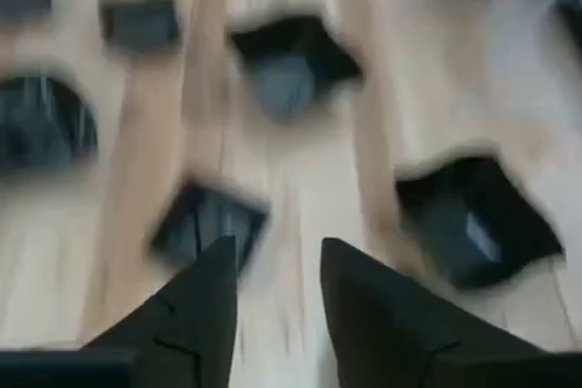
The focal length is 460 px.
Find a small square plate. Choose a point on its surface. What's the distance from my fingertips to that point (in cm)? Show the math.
Where the fingertips would meet: at (280, 255), depth: about 10.9 cm
Small square plate: at (208, 216), depth: about 30.0 cm
Forward = object depth - fingertip depth = 30.0 - 10.9 = 19.1 cm
Right of the fingertips: about -2.8 cm
Down from the fingertips: about 0.7 cm
Straight-line distance = sqrt(forward^2 + right^2 + down^2) = sqrt(19.1^2 + (-2.8)^2 + 0.7^2) = 19.3 cm
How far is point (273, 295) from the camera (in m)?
0.28
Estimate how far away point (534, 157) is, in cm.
36.0
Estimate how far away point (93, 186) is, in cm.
30.8
